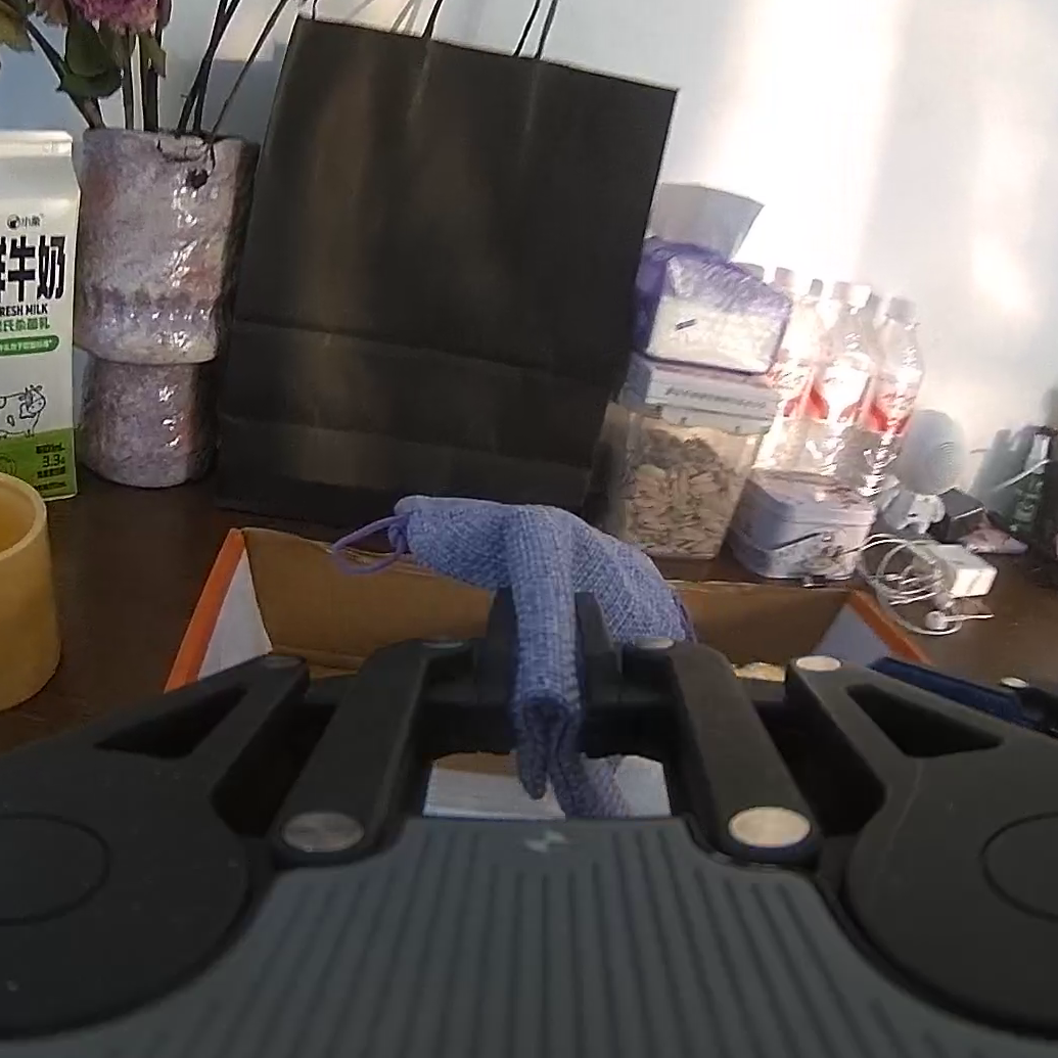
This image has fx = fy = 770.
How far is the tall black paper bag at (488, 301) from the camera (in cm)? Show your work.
Real size ≈ 25.6 cm
Opposite edges: (242, 257), (631, 327)
Size in pixels = √((631 − 242)² + (327 − 257)²) = 395 px
Depth = focal length × real size / size in pixels = 770 × 25.6 / 395 = 49.9 cm
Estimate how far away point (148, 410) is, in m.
0.468
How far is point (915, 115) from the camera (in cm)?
61.1
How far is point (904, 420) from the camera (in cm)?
65.5
